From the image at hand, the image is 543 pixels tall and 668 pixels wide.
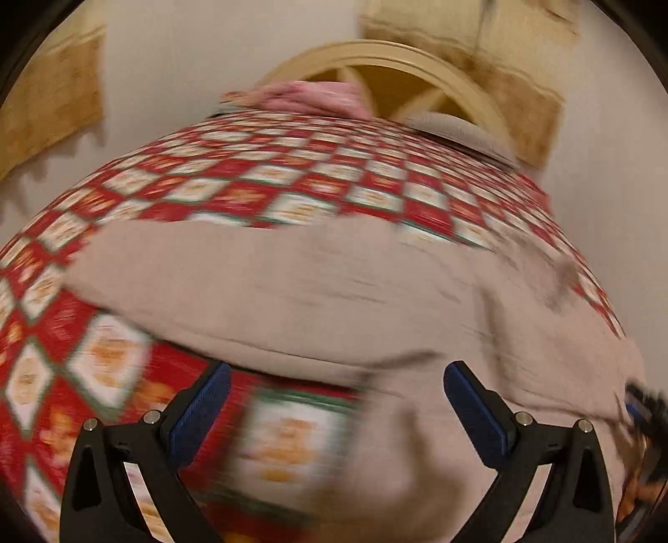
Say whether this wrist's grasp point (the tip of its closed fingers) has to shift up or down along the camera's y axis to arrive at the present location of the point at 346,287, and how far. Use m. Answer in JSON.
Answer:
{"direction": "up", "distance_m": 0.033}

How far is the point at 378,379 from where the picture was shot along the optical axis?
15.8 centimetres

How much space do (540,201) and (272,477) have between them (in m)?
1.751

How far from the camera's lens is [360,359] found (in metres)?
0.159

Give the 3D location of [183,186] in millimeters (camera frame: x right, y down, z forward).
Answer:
(-255, -165, 352)

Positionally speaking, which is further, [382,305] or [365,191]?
[365,191]

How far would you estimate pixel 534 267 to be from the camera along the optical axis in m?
0.294

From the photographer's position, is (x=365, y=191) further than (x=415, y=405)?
Yes

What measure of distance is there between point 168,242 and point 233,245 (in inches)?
2.99

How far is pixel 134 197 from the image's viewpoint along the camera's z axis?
0.319 meters

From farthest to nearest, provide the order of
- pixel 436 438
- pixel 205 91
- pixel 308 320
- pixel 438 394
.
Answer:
1. pixel 205 91
2. pixel 308 320
3. pixel 438 394
4. pixel 436 438

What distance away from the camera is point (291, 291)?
19.9 centimetres

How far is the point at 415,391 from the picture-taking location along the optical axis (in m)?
0.150

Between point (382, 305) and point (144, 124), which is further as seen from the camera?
point (144, 124)

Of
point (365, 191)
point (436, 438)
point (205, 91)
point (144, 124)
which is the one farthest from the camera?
point (205, 91)

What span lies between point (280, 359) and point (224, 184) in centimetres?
32.2

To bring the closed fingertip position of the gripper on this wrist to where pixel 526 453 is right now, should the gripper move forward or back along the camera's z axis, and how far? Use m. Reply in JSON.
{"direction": "back", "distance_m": 0.086}

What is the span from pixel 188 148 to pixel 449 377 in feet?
2.318

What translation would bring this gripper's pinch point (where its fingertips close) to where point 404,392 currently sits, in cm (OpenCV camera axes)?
(4.4, 3.2, 1.9)

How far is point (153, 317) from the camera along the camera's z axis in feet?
0.555

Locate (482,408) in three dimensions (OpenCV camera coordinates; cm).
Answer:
(4.9, 4.1, 6.9)

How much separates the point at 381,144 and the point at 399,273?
69.8 cm

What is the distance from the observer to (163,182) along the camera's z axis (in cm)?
36.2

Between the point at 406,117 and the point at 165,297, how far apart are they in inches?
63.62

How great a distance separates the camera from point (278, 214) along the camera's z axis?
32.1cm

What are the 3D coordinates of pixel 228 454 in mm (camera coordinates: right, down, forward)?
(-68, 106, 127)

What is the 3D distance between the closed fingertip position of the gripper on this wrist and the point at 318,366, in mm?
35
